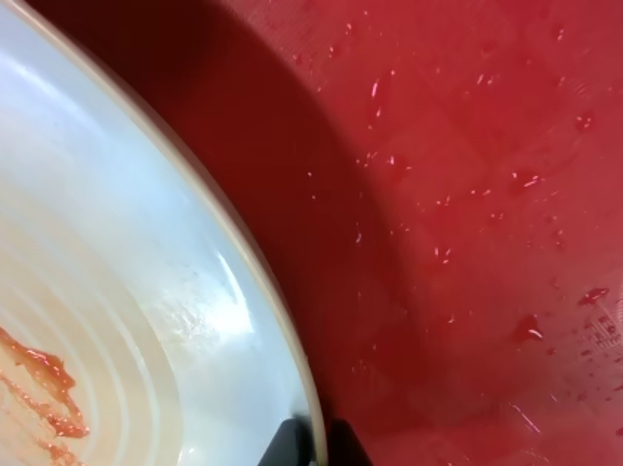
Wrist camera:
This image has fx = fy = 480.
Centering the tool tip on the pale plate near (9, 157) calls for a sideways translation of two inches left.
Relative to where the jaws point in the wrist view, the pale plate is two inches up.
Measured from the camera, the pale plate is three inches away.
